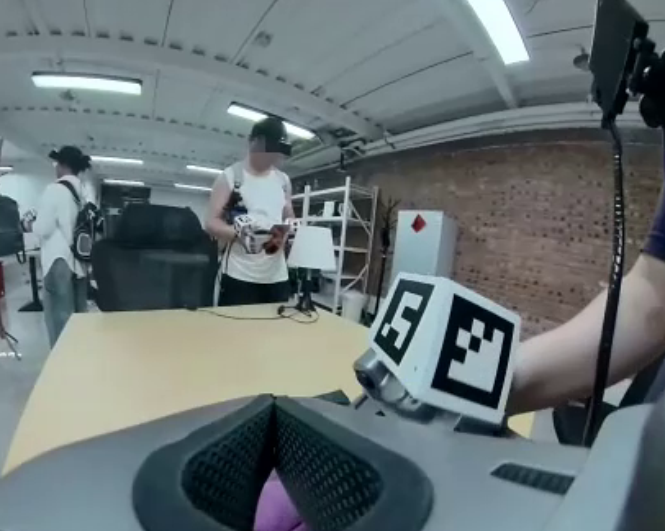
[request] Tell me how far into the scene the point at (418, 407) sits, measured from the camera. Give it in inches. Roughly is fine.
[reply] Maybe 5 in.
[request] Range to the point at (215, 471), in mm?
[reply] Maybe 58 mm.
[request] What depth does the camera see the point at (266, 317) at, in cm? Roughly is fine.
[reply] The camera is 90 cm from the point at (266, 317).
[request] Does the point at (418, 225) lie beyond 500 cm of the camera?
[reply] no
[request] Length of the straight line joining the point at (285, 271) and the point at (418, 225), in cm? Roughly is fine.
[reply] I'd say 199 cm.
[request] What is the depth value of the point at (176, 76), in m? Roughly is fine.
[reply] About 1.83 m from the camera.
